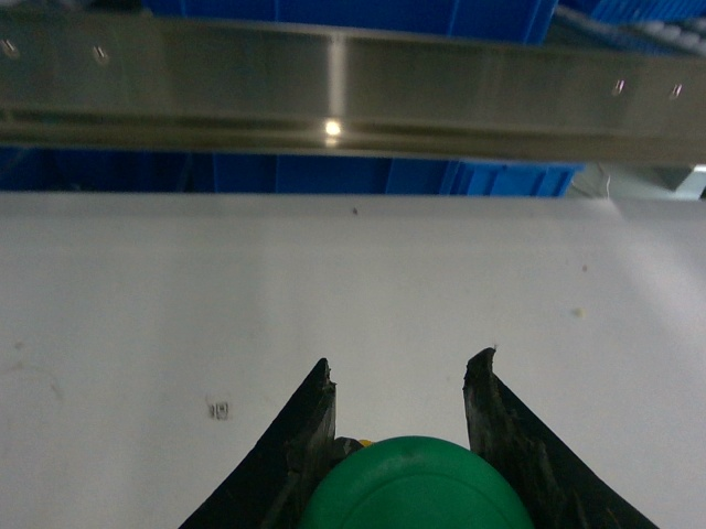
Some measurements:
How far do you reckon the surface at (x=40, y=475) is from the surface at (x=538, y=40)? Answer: Going straight from the surface at (x=40, y=475) to the surface at (x=538, y=40) covers 47.1 centimetres.
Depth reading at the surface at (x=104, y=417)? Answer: Looking through the camera, the surface at (x=104, y=417) is about 29.4 centimetres away.
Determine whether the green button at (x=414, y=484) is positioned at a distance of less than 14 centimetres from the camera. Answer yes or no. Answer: Yes
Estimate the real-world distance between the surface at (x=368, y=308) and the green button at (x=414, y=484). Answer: Measured point to point, the surface at (x=368, y=308) and the green button at (x=414, y=484) are 30.5 centimetres apart.
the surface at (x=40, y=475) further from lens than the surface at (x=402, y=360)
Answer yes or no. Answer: No
